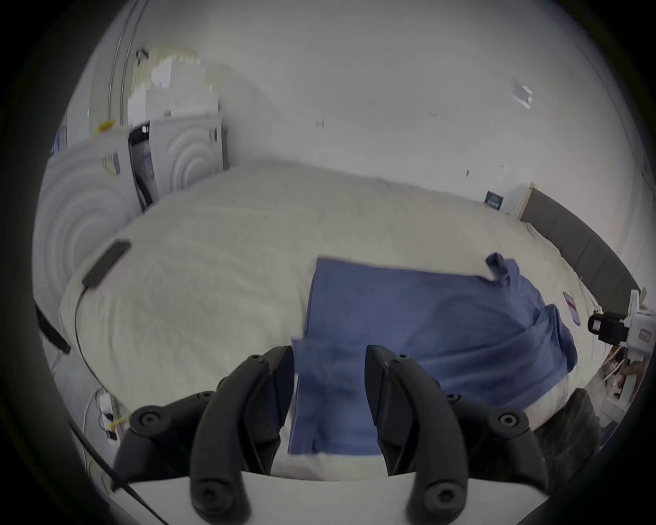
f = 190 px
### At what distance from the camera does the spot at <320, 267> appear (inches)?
13.5 inches

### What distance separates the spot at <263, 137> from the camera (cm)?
100.8 centimetres

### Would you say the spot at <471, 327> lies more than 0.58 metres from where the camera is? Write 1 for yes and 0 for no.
0

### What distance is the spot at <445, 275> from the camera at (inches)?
14.2 inches

